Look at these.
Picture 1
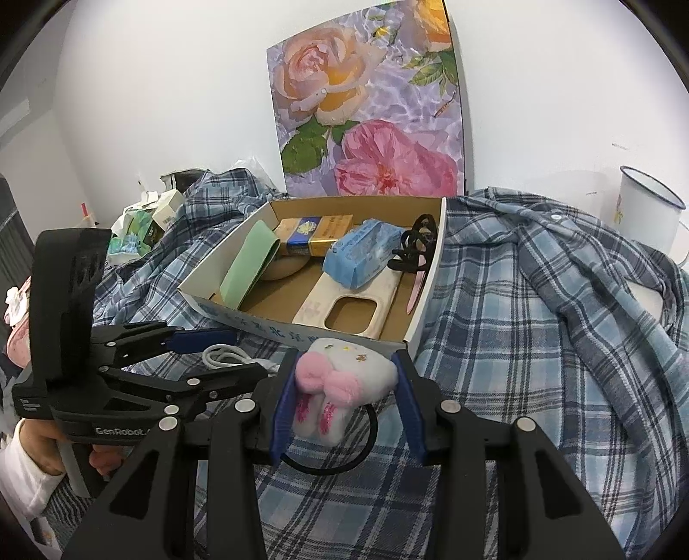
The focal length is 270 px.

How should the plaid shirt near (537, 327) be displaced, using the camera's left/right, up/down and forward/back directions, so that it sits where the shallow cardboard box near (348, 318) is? left: 0.140 m / up: 0.006 m / forward: 0.046 m
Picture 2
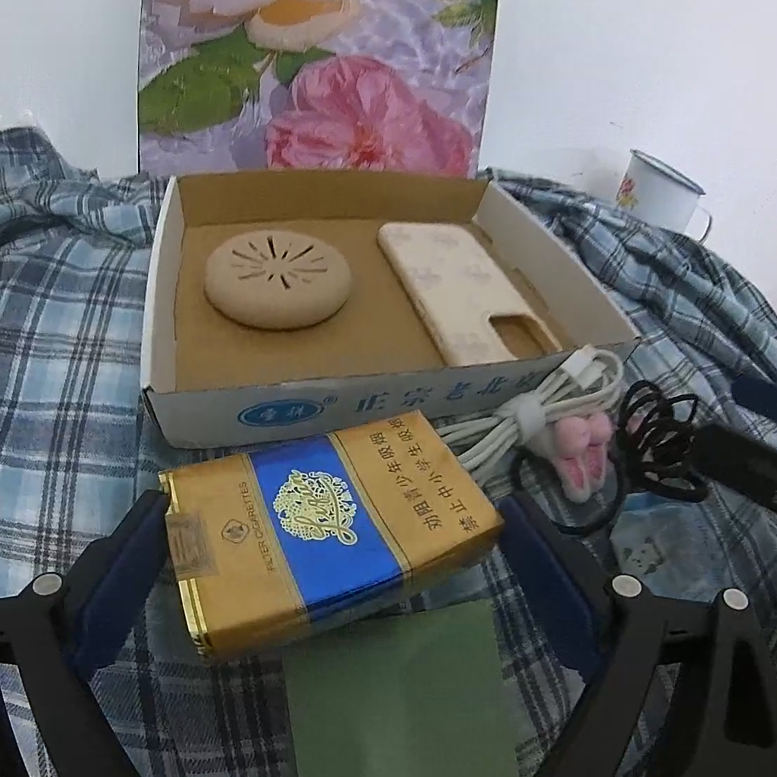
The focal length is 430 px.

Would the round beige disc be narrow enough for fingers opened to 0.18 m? yes
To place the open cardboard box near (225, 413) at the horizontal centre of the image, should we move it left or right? right
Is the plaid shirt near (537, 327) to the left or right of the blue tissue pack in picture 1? right
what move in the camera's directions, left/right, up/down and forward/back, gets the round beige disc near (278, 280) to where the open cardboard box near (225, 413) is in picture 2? left: 0.009 m / down: 0.061 m / back: 0.068 m
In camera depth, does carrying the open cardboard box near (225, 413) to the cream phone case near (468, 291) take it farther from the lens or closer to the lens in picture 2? farther
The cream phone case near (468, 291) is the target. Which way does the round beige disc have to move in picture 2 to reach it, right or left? right
